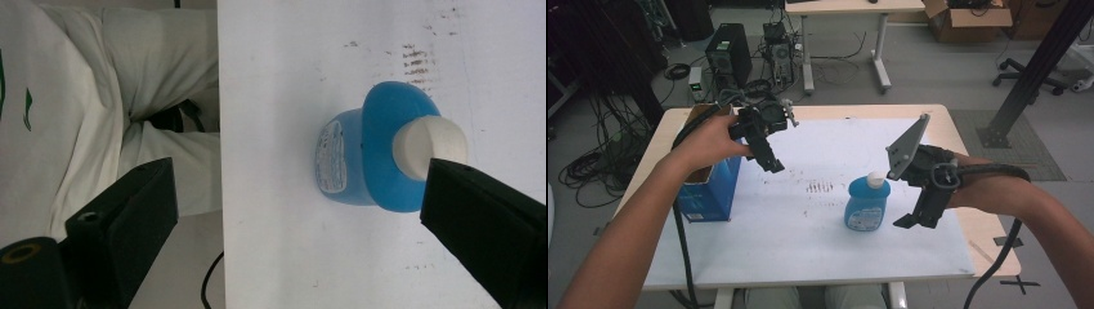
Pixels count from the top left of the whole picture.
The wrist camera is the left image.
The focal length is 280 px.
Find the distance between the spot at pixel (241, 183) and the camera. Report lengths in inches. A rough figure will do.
13 inches
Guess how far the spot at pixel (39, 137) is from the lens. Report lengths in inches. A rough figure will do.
13 inches
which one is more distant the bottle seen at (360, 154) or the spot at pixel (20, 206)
the spot at pixel (20, 206)
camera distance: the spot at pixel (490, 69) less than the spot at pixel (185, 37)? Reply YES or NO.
YES
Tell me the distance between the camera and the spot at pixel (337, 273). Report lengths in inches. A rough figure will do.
12 inches
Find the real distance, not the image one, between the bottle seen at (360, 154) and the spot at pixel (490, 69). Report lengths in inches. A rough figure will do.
12 inches
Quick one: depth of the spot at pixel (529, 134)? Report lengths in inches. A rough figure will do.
13 inches
